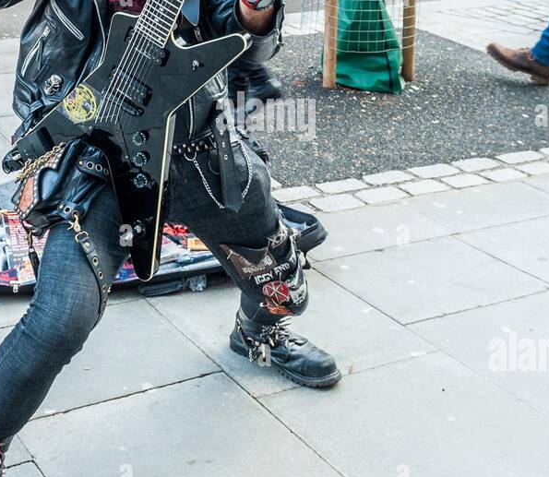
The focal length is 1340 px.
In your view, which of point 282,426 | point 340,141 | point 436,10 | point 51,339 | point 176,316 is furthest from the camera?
point 436,10

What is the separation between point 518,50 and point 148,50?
17.8 ft

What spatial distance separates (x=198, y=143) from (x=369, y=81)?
4548mm

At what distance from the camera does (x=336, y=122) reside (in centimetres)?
755

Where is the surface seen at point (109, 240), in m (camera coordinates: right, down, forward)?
(-0.44, 0.00, 3.55)

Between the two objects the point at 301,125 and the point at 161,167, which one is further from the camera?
the point at 301,125

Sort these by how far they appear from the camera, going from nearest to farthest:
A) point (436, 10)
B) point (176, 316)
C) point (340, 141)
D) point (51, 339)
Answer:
point (51, 339) → point (176, 316) → point (340, 141) → point (436, 10)

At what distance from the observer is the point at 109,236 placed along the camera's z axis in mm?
3552

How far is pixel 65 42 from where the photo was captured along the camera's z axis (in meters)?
3.56

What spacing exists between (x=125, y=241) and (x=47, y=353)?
0.41 m

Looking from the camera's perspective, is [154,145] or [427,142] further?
[427,142]

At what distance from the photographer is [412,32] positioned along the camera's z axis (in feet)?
27.3

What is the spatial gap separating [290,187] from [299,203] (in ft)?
0.80

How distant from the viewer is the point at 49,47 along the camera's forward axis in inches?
140

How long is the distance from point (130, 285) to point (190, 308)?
0.27 metres

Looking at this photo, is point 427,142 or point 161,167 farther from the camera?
point 427,142

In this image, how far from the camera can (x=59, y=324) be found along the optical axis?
335cm

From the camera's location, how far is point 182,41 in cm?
352

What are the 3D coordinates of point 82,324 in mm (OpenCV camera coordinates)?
(-482, 215, 3385)

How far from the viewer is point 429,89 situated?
8271 mm

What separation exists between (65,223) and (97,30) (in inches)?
20.7

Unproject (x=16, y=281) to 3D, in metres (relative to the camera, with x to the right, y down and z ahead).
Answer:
(-0.97, 0.16, 5.04)

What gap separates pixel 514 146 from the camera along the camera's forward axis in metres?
7.27
